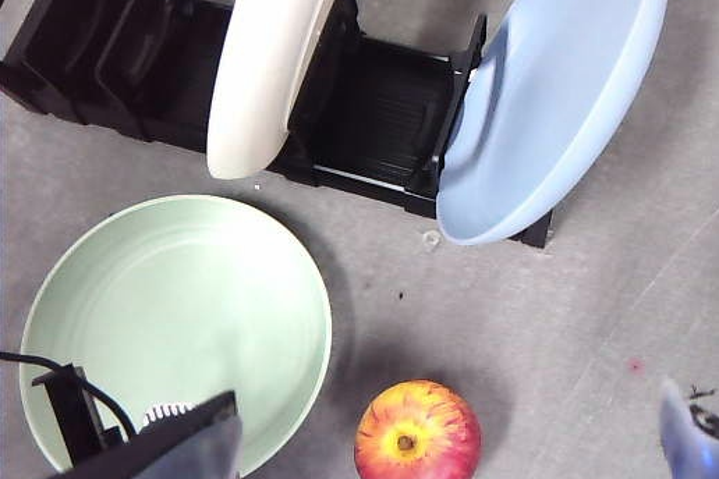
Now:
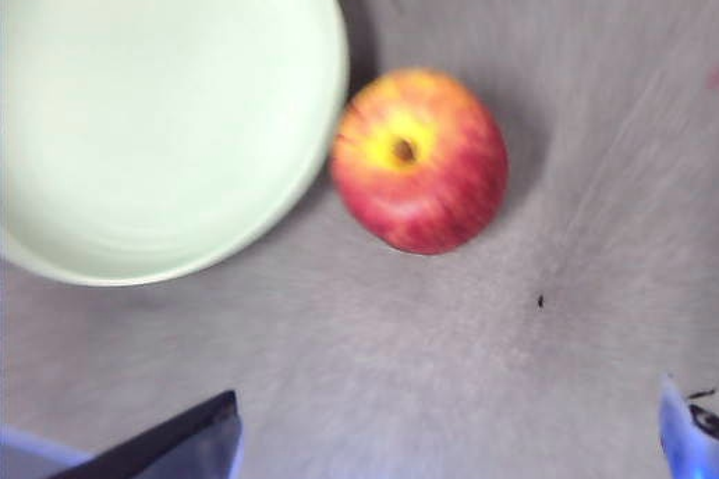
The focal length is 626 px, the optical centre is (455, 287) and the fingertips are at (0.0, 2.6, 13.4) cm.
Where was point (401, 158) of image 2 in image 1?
[405, 448]
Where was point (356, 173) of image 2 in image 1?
[373, 461]
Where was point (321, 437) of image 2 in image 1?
out of view
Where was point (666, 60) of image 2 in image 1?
[598, 351]
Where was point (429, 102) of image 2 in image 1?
[426, 408]
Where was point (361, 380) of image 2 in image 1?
out of view
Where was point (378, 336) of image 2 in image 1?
out of view
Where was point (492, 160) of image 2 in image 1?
[469, 453]
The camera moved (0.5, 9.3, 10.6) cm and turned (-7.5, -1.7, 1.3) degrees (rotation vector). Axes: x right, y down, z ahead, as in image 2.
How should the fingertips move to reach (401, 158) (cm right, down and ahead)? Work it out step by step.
Match in image 1: (405, 448)
Lens distortion: small
With the camera's turn undone = (405, 448) rotated by (7.5, 1.7, -1.3) degrees = (427, 364)
Disparity in y = 364 - 158 = 206 px
Pixels from centre = 364 - 287 = 77 px
Depth = (focal length * move down - pixels from centre * move ahead) / disparity = (626 * 9.3 - 77 * 10.6) / 206 = (5821.8 - 816.2) / 206 = 5005.6 / 206 = 24.3 cm
Right of the camera = (x - centre x) * depth / focal length = (401 - 455) * 24.3 / 626 = -2.1 cm
Down from the camera = (y - centre y) * depth / focal length = (158 - 287) * 24.3 / 626 = -5.0 cm
Offset = (right, down, depth) - fingertips = (-2.1, -5.0, 24.3) - (0.0, 2.6, 13.4) = (-2.1, -7.6, 10.9) cm
Between the fingers? no
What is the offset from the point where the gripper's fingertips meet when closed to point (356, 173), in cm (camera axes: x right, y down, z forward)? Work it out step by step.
Match in image 1: (373, 461)
Lens distortion: small
With the camera's turn undone = (373, 461) rotated by (7.5, 1.7, -1.3) degrees = (397, 376)
Disparity in y = 376 - 173 = 203 px
Pixels from centre = 376 - 287 = 89 px
Depth = (focal length * move down - pixels from centre * move ahead) / disparity = (626 * 9.3 - 89 * 10.6) / 203 = (5821.8 - 943.4) / 203 = 4878.4 / 203 = 24.0 cm
Right of the camera = (x - centre x) * depth / focal length = (356 - 455) * 24.0 / 626 = -3.8 cm
Down from the camera = (y - centre y) * depth / focal length = (173 - 287) * 24.0 / 626 = -4.4 cm
Offset = (right, down, depth) - fingertips = (-3.8, -4.4, 24.0) - (0.0, 2.6, 13.4) = (-3.8, -7.0, 10.6) cm
Between the fingers? no
